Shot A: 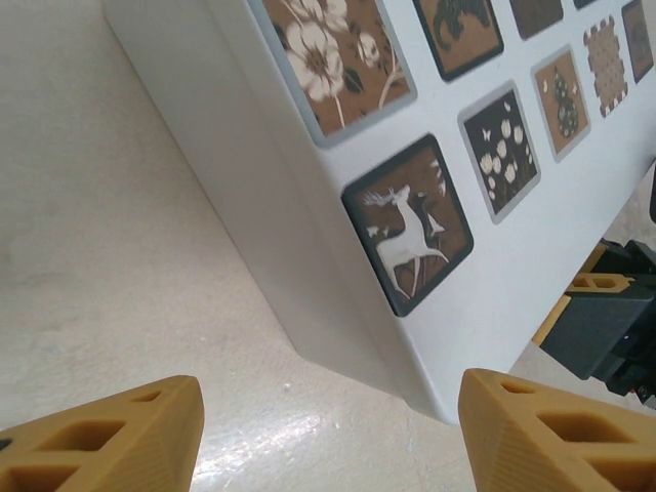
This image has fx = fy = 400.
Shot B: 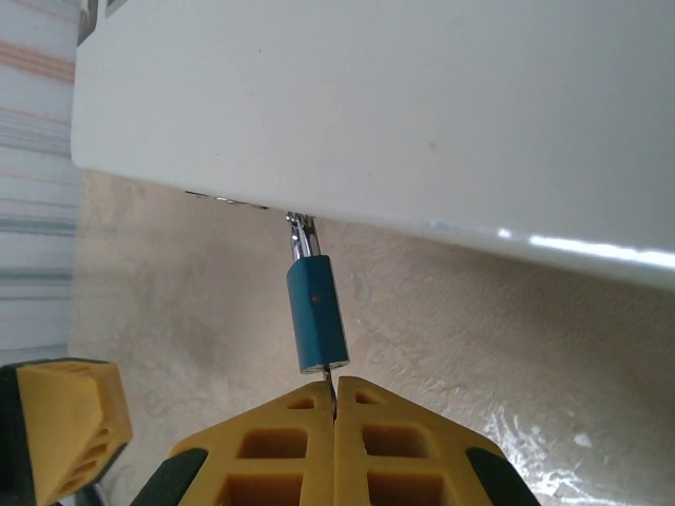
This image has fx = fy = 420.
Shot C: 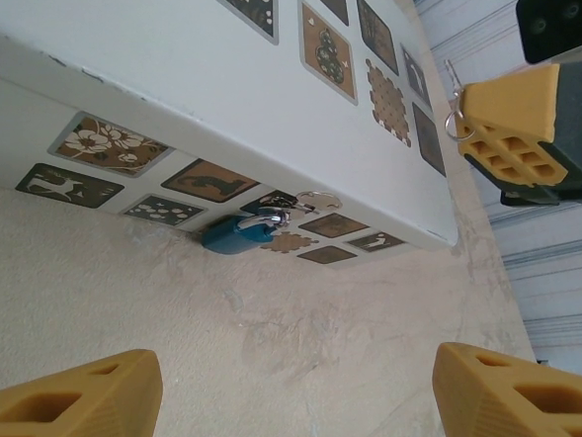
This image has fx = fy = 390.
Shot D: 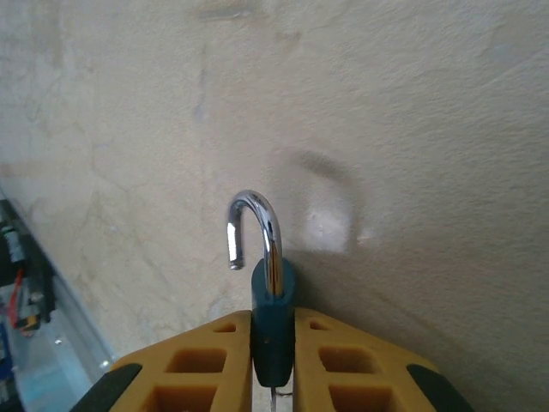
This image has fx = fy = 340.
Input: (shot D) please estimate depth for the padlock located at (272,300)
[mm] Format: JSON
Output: {"estimate_mm": 81}
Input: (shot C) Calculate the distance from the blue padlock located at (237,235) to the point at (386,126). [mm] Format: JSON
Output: {"estimate_mm": 93}
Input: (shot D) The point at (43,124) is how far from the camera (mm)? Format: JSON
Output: {"estimate_mm": 262}
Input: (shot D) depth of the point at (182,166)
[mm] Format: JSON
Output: {"estimate_mm": 132}
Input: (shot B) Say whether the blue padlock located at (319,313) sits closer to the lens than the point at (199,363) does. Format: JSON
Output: {"estimate": true}
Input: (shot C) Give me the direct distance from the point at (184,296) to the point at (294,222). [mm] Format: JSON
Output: {"estimate_mm": 62}
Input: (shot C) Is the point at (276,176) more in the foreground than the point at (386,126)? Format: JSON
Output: {"estimate": true}
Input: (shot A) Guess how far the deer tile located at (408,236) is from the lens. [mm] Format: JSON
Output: {"estimate_mm": 107}
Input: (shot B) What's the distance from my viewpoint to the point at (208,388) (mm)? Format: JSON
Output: {"estimate_mm": 249}
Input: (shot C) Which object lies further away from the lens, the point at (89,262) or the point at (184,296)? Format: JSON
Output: {"estimate": "point at (184,296)"}
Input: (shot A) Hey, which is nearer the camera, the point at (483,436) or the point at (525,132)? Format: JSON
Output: {"estimate": "point at (483,436)"}
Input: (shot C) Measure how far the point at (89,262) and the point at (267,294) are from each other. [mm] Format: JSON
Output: {"estimate_mm": 97}
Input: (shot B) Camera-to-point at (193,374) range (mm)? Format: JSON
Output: {"estimate_mm": 267}
